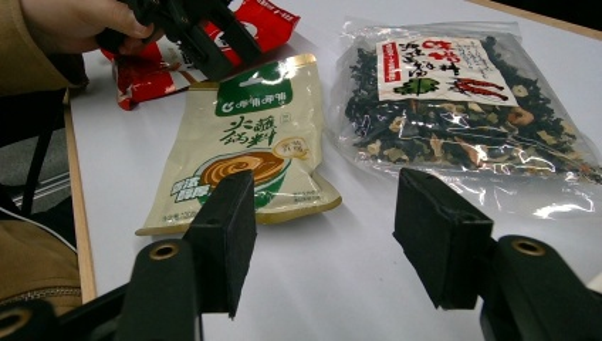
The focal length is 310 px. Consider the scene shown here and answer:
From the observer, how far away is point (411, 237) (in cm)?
9.1

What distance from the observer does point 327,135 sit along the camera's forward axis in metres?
0.253

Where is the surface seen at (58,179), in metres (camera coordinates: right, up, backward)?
(-0.951, -0.037, -1.205)

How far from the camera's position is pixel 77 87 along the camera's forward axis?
1.093ft

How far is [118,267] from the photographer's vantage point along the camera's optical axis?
0.614ft

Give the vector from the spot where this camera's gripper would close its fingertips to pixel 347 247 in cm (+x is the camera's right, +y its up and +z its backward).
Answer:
(1.9, -4.0, -7.2)

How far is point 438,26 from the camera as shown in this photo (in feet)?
1.126

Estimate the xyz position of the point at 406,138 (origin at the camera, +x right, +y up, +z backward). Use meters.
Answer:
(0.072, 0.022, -0.210)

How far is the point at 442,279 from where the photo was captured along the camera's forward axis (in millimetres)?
75

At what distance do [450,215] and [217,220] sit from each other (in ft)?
0.179

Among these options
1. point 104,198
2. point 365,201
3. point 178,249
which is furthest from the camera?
point 104,198

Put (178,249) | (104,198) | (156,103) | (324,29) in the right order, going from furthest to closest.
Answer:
(324,29)
(156,103)
(104,198)
(178,249)

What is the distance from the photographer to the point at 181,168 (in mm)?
239

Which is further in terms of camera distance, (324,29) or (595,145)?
(324,29)

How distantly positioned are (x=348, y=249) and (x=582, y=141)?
0.175 m

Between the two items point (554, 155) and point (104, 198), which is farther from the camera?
point (104, 198)

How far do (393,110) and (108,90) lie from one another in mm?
300

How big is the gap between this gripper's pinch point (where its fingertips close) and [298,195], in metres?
0.080

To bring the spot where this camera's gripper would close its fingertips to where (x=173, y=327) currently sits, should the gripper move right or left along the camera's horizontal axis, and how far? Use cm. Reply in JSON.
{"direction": "left", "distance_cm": 2.9}

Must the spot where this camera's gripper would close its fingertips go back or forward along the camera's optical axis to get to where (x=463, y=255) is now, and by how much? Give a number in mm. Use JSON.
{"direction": "back", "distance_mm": 41}

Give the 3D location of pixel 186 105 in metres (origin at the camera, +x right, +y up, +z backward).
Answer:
(-0.109, 0.062, -0.296)

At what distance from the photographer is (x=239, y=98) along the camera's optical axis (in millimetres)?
290

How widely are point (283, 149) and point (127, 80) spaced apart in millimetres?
205

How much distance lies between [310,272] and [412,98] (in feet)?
0.484

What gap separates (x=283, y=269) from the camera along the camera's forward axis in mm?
178

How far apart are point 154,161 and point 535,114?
0.952ft

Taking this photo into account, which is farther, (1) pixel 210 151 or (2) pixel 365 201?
(1) pixel 210 151
